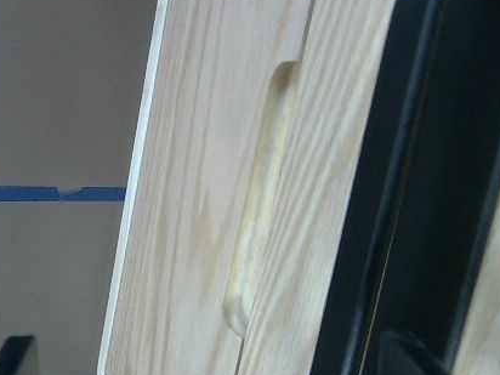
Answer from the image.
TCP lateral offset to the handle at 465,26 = right 2.7 in
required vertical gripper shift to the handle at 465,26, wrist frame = up 3.5 in
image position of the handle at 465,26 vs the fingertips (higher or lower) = higher
